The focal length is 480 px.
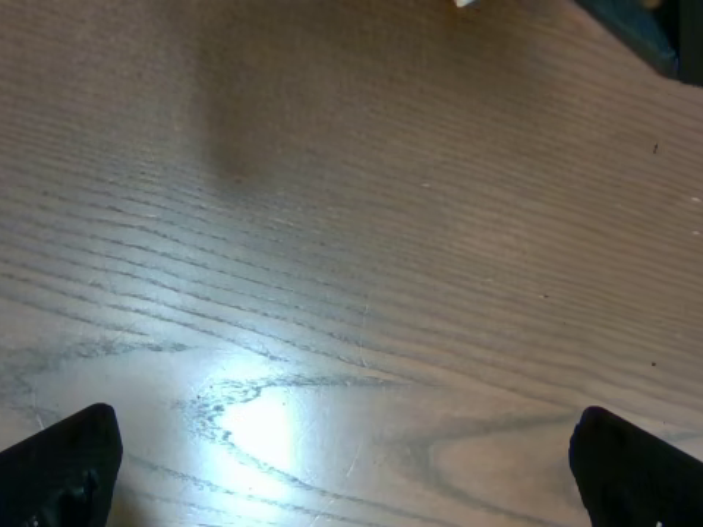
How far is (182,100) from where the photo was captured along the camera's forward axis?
191 millimetres

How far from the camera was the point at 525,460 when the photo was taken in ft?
0.90

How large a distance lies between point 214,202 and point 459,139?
113 mm

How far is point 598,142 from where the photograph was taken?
0.756 ft

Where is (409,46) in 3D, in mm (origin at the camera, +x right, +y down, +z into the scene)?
(25, -93, 202)

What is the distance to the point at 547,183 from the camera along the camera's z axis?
9.10 inches

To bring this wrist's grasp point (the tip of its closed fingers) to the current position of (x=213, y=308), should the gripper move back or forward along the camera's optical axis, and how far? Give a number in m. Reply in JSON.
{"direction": "forward", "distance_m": 0.121}

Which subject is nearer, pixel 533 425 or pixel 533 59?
pixel 533 59

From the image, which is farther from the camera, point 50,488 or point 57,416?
point 57,416

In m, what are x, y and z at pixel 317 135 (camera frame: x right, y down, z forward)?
(-0.015, -0.055, 0.205)

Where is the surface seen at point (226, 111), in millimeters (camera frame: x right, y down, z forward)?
(-52, -63, 195)

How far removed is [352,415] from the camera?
0.24m

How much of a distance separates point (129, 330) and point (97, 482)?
130 millimetres

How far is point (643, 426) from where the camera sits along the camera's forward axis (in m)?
0.28

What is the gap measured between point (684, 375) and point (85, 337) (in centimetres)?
32.3

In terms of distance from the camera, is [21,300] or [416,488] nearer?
[21,300]

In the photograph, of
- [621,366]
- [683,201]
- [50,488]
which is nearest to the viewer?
[50,488]

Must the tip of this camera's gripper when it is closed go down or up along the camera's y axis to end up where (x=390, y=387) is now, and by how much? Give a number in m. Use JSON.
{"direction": "down", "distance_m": 0.029}

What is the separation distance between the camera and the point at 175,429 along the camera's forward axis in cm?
22.8

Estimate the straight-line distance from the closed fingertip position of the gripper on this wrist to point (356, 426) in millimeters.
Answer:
160

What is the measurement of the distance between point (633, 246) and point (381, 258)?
0.14 metres

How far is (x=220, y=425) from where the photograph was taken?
232mm

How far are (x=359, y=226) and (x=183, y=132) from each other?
85 millimetres

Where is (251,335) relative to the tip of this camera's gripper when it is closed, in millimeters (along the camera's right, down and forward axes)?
(-44, 0, 128)

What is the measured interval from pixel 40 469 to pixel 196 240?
140mm

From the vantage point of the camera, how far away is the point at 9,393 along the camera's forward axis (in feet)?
0.68

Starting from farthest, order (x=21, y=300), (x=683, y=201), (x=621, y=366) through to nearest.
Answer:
(x=621, y=366), (x=683, y=201), (x=21, y=300)
